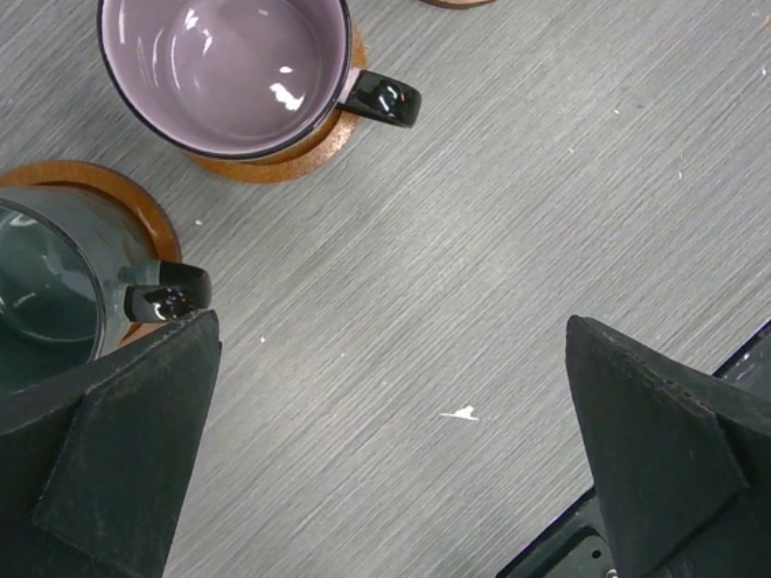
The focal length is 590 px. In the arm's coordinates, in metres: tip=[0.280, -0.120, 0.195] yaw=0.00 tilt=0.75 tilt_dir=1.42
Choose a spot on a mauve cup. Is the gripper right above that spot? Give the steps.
Mauve cup: at (224, 25)
Going straight down, the gripper lands at: (350, 243)
Error right in the image ≈ -0.060 m
Error up in the image ≈ 0.110 m
Image right, in the arm's axes = (cos(yaw), sin(yaw)) = (cos(0.00), sin(0.00)) = (1.000, 0.000)
Image up, in the arm's axes = (-sin(yaw), cos(yaw)) = (0.000, 1.000)
Move = error right × image right + error up × image up = -0.060 × (1.000, 0.000) + 0.110 × (0.000, 1.000) = (-0.060, 0.110) m
Goal = tip + move = (0.280, -0.120) + (-0.060, 0.110) = (0.220, -0.010) m
Distance to move = √((-0.060)² + 0.110²) = 0.125 m
Lined up (within 0.02 m)? 0.125 ≥ 0.02, so no
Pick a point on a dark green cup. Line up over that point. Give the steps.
Dark green cup: at (3, 278)
Going straight down, the gripper lands at: (350, 243)
Error right in the image ≈ -0.172 m
Error up in the image ≈ -0.011 m
Image right, in the arm's axes = (cos(yaw), sin(yaw)) = (cos(0.00), sin(0.00)) = (1.000, 0.000)
Image up, in the arm's axes = (-sin(yaw), cos(yaw)) = (0.000, 1.000)
Move = error right × image right + error up × image up = -0.172 × (1.000, 0.000) + (-0.011) × (0.000, 1.000) = (-0.172, -0.011) m
Goal = tip + move = (0.280, -0.120) + (-0.172, -0.011) = (0.108, -0.131) m
Distance to move = √((-0.172)² + (-0.011)²) = 0.172 m
Lined up before moving (within 0.02 m)? 0.172 ≥ 0.02, so no
